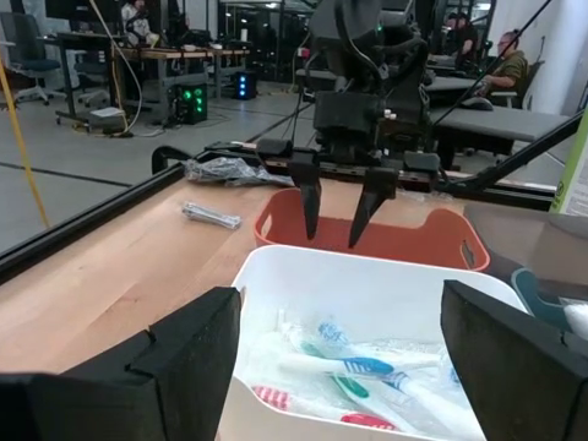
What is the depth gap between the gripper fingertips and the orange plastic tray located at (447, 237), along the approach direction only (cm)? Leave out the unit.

29.5

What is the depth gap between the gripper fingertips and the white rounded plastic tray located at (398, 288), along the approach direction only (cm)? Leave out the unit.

17.4

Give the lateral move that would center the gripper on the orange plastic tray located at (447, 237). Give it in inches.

right: 5.6

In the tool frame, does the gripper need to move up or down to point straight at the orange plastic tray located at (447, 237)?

down

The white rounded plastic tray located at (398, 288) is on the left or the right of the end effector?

right

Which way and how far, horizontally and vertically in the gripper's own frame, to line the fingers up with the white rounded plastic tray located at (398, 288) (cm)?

right: 6.2 and down: 9.5

